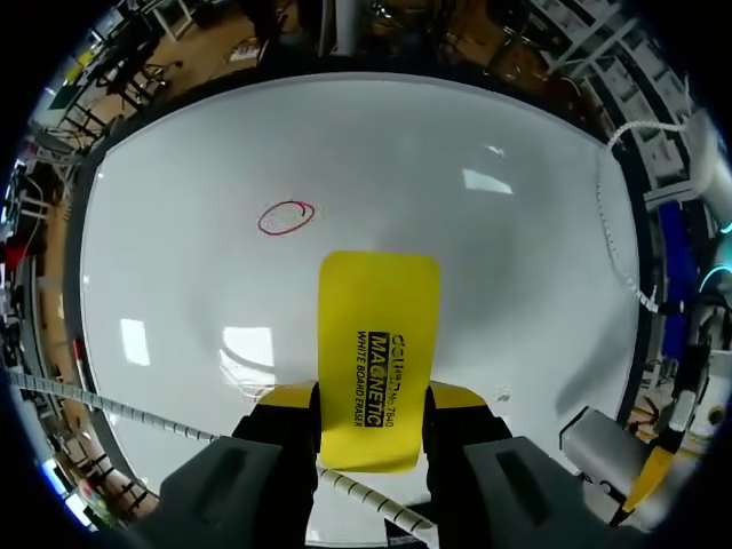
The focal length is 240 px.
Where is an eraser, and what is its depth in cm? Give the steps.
Pixel: (378, 310)
Endpoints: (317, 360), (432, 364)
Span in pixels = √((432 - 317)² + (364 - 360)²) = 115 px
Actual span ≈ 4.4 cm
Depth = focal length × actual span / span in pixels = 240 × 4.4 / 115 = 9.2 cm
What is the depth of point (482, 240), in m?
0.188
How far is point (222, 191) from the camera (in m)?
0.174
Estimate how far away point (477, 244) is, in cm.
18.7
